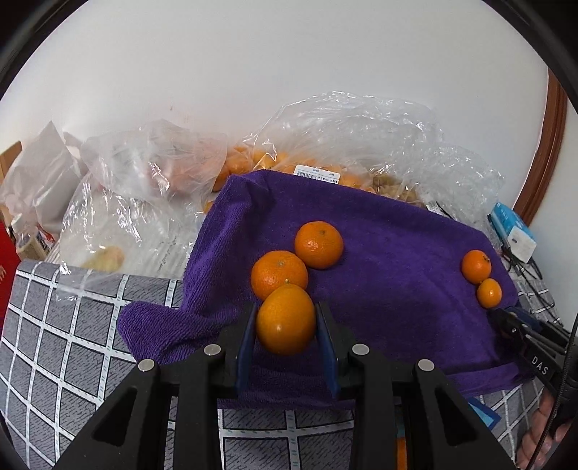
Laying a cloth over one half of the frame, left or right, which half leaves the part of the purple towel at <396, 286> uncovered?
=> Left.
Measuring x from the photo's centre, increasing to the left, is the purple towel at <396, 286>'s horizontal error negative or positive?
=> Negative.
